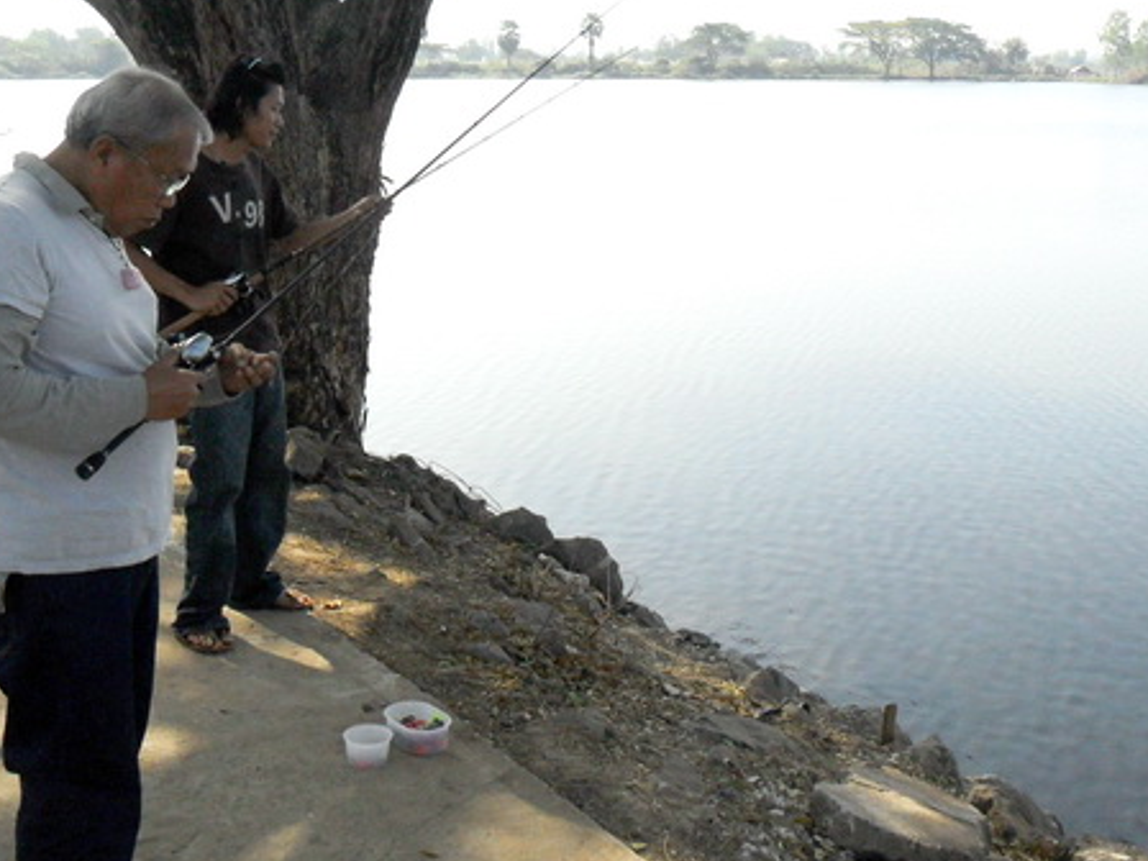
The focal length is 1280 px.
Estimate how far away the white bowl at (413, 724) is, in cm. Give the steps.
Edge pixels: (383, 720), (453, 720)
Physical size ≈ 18.0 cm
Size in the image = 453 − 383 = 70 px
Distance = focal length × physical size / size in the image = 1280 × 18.0 / 70 = 329.1 cm
